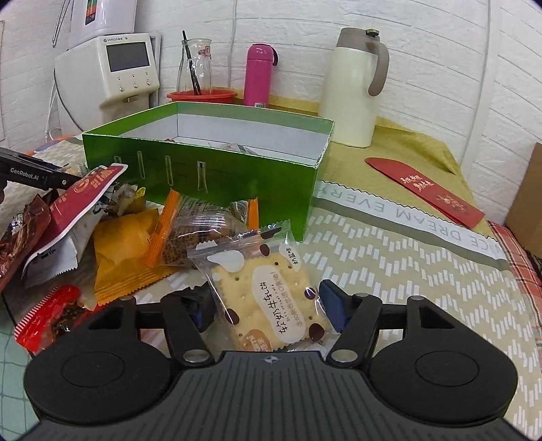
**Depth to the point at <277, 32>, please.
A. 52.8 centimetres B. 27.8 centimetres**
A.

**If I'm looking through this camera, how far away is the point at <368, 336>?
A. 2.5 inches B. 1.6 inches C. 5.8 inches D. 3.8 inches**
A.

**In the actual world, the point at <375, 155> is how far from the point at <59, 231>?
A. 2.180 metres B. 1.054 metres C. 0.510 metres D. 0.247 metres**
C.

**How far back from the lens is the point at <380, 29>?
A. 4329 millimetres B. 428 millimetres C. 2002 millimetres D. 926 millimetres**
B.

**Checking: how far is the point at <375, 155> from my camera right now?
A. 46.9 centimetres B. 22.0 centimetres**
A.

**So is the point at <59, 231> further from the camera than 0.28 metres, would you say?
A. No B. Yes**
A.

